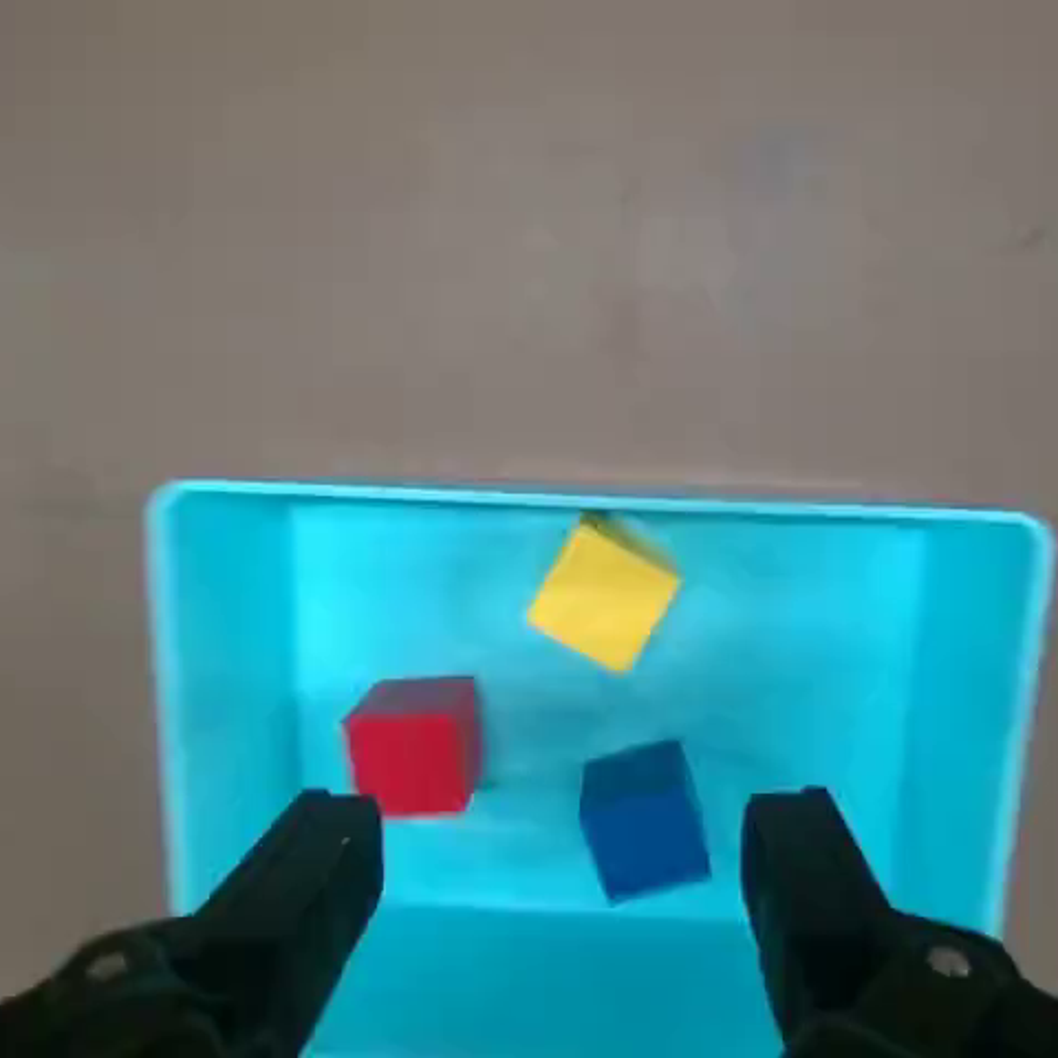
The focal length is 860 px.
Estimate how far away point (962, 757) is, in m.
0.348
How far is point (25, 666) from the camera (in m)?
0.408
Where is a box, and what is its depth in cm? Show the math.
Position in the image: (219, 488)
Endpoints: (160, 765), (1020, 792)
Size in the image = √((1020 − 160)² + (792 − 765)²) = 860 px
Actual size ≈ 31.9 cm
Distance from the camera = focal length × actual size ÷ size in the image = 860 × 31.9 ÷ 860 = 31.9 cm
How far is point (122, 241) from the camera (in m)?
0.371
